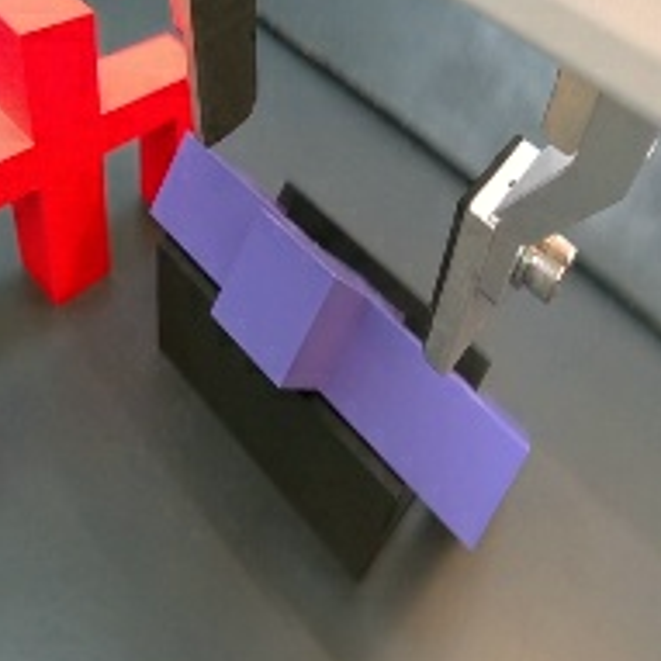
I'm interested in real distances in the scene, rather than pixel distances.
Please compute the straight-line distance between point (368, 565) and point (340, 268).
~0.085 m
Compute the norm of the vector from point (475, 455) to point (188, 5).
It comes to 0.129 m.
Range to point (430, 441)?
Roughly 0.179 m from the viewpoint.
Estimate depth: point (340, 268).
Approximately 0.197 m.
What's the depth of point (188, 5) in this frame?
Somewhere near 0.136 m.
